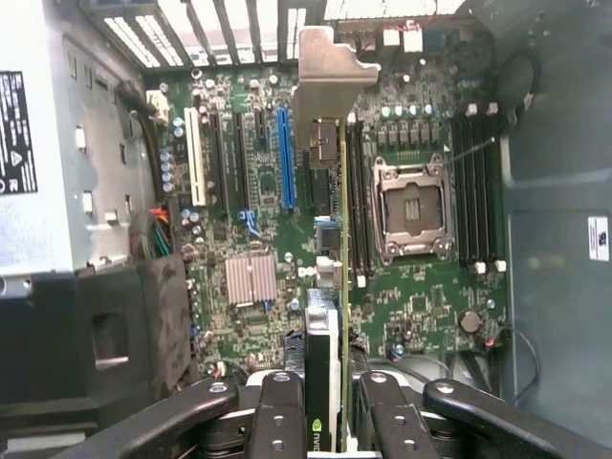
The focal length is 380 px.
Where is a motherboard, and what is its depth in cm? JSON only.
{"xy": [251, 210], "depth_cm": 34.5}
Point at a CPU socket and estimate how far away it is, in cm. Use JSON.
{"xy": [411, 195], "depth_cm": 35.7}
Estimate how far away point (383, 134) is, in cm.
34.8
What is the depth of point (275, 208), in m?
0.352
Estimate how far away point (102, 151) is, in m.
0.251
